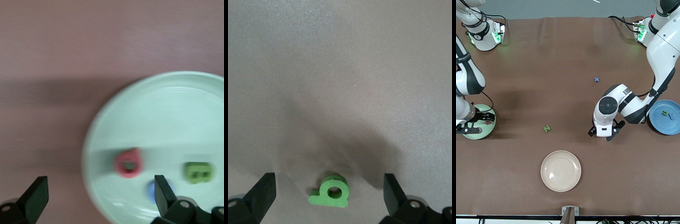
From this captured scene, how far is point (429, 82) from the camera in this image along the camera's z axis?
13.4 cm

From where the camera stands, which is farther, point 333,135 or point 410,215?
point 333,135

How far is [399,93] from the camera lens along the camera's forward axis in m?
0.14

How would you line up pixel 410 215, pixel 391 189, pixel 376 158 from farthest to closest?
pixel 376 158 > pixel 391 189 > pixel 410 215

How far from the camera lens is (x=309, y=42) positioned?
0.443 ft

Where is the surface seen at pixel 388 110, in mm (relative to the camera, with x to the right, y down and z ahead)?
(37, -1, 139)

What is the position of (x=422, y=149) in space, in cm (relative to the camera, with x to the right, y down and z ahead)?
(6.4, 2.9, 14.2)

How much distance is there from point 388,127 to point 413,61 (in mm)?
52

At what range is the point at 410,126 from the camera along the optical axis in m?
0.14

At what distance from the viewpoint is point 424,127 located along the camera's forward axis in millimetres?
139

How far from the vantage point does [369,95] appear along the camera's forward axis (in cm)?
13.8

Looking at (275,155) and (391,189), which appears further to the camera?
(275,155)

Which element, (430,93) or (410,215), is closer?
(410,215)

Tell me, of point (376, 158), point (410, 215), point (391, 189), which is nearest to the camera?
point (410, 215)

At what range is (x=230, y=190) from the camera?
15.8 cm

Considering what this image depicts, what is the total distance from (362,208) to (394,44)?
0.13 m

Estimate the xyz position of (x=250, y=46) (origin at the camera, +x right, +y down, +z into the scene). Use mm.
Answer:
(-67, -49, 138)

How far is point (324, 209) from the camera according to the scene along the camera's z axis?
0.16 m

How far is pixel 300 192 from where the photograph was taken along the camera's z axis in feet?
0.51

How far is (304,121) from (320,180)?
51 millimetres

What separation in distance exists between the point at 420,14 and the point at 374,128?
8.7 centimetres

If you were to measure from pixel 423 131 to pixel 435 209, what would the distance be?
6.8 cm
